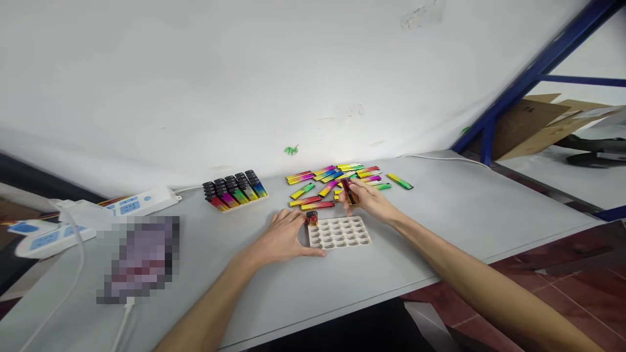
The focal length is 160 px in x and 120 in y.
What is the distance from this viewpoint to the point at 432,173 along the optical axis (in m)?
0.60

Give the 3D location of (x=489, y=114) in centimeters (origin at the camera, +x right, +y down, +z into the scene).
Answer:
(55.4, -26.0, 49.7)

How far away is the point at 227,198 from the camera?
1.135ft

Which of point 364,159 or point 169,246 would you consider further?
point 364,159

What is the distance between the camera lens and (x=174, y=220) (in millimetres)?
336

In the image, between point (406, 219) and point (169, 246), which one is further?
point (169, 246)

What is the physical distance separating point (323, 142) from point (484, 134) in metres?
0.56

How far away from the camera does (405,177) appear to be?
2.080 ft

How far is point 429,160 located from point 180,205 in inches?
32.26

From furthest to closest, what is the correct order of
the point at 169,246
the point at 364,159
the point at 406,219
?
the point at 364,159, the point at 169,246, the point at 406,219

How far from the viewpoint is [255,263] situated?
0.760 feet

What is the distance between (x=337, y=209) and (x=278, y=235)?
16.4 centimetres

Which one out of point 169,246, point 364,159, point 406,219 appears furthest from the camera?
point 364,159

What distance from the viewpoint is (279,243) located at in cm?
25.7

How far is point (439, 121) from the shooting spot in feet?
1.57

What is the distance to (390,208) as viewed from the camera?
0.28m

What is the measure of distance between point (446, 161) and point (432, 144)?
0.311 ft

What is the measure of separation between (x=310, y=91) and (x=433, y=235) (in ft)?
1.42

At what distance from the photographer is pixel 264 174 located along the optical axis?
1.491 feet

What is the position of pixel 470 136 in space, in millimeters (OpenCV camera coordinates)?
(554, -193, 562)

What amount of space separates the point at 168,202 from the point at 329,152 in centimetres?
45.0

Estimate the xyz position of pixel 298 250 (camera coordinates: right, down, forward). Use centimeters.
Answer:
(-3.1, 16.7, 26.6)

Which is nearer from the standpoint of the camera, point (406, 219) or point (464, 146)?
point (406, 219)
